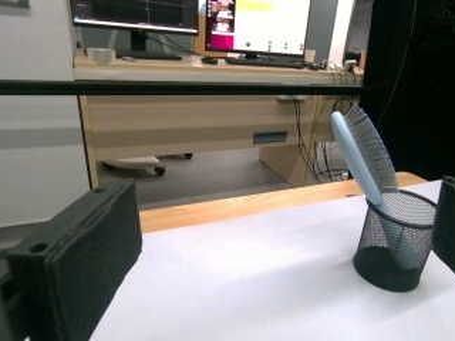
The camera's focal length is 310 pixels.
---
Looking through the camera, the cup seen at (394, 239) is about three hundred thirty-one millimetres away.
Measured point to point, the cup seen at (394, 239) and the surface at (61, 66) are one thousand two hundred seventy-three millimetres apart.
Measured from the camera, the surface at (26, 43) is one thousand one hundred thirty-nine millimetres away.
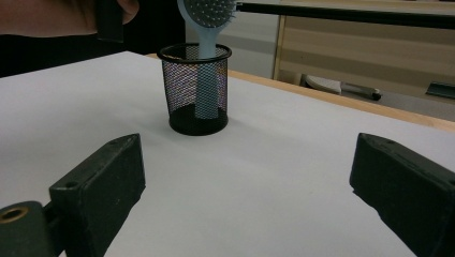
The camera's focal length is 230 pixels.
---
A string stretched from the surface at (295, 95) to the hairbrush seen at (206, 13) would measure two hundred twenty-two millimetres.
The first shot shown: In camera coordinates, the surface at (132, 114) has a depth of one thousand four hundred one millimetres.
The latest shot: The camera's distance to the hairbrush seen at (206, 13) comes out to two hundred sixty-five millimetres.
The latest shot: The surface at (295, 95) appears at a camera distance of four hundred sixteen millimetres.
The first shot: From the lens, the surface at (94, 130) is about one thousand three hundred eighty millimetres away.
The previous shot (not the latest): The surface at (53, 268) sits fifty-nine millimetres from the camera.
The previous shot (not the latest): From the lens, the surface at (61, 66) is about one thousand two hundred one millimetres away.
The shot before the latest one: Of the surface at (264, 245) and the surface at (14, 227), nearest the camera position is the surface at (264, 245).
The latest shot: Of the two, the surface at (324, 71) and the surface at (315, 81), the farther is the surface at (315, 81).
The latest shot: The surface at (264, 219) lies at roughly one hundred ninety-five millimetres from the camera.
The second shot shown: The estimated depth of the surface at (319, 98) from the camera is four hundred fifty-seven millimetres.
